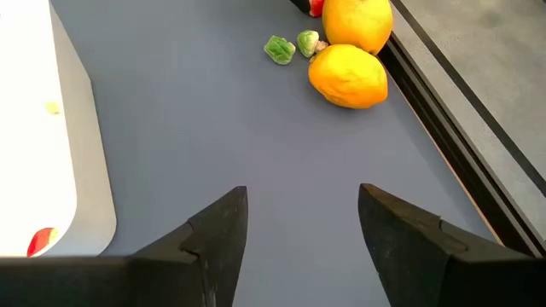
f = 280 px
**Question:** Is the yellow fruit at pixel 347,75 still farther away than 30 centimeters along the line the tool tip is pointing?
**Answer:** No

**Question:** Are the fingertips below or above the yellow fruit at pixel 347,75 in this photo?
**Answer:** Below

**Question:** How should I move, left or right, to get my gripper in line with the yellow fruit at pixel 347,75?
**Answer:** Right

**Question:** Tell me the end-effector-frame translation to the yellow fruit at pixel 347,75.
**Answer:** Right by 5.6 centimeters, up by 3.4 centimeters, forward by 15.9 centimeters

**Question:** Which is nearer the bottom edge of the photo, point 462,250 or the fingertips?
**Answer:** Point 462,250

